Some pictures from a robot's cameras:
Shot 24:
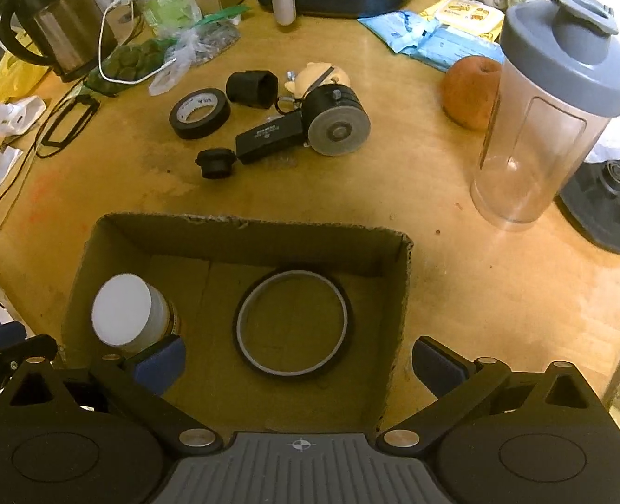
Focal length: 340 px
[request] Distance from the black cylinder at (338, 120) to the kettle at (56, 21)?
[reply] 0.619 metres or so.
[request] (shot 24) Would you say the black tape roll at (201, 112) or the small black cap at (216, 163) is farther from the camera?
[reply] The black tape roll is further away.
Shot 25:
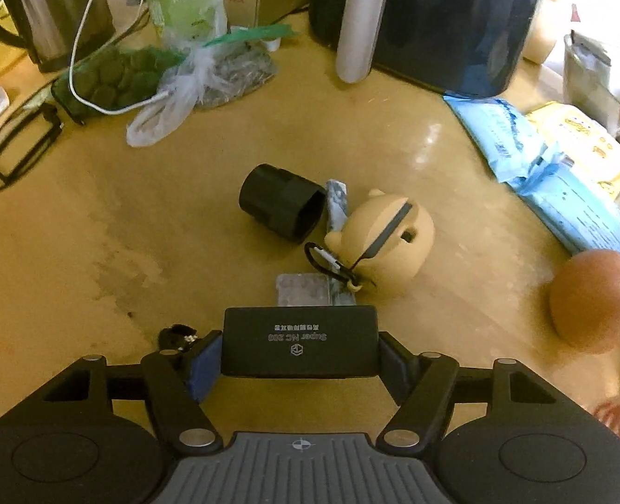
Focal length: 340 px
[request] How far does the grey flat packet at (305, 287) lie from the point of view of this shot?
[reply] Roughly 0.218 metres.
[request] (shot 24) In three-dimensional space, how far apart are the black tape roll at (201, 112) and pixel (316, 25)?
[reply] They're about 0.233 metres apart.
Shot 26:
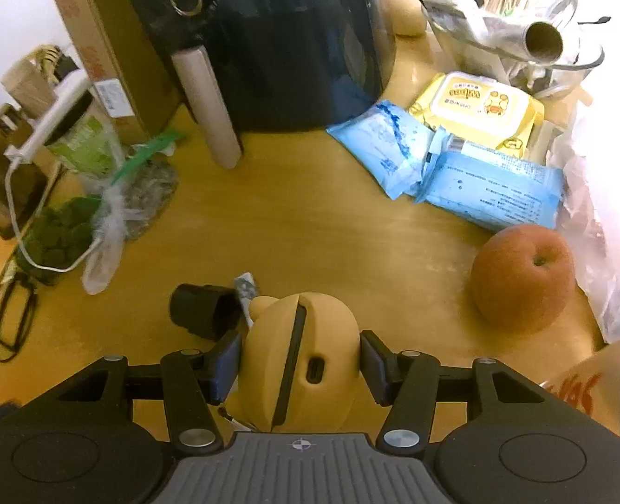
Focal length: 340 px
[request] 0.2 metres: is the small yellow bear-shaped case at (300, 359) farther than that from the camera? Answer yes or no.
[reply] No.
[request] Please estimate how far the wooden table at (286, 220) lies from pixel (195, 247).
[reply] They're about 0.095 metres apart.
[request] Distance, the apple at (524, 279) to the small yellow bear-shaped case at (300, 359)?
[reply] 0.152 metres
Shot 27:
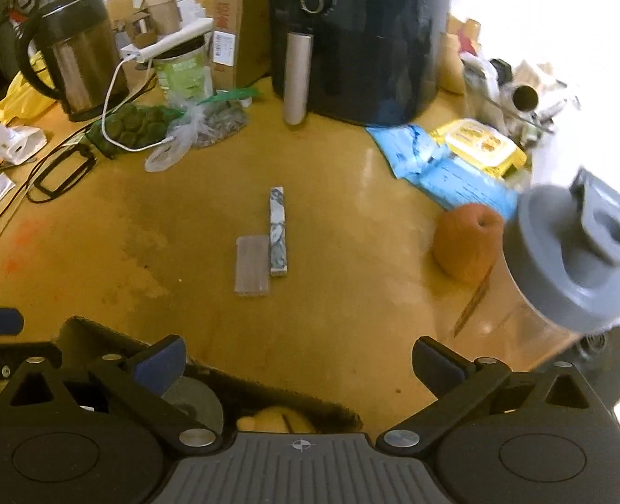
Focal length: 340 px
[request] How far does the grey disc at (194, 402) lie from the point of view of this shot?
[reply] Its depth is about 0.196 metres.
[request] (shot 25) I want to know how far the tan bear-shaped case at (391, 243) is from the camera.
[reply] Its depth is about 0.195 metres.
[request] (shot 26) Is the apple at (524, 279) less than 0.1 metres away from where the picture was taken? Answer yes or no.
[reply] No.
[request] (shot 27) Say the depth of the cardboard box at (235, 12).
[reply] 0.422 metres, roughly.
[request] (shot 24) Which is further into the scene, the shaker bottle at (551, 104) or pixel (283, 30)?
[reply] Pixel (283, 30), I'd say.
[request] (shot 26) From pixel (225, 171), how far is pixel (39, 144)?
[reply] roughly 0.243 metres
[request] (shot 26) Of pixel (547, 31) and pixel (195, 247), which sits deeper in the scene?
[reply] Pixel (195, 247) is farther.
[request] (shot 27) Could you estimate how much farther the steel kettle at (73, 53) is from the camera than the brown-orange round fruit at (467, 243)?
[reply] Looks like 0.168 metres.
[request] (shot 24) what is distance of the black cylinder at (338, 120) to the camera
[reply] The camera is 0.287 metres from the black cylinder at (338, 120).
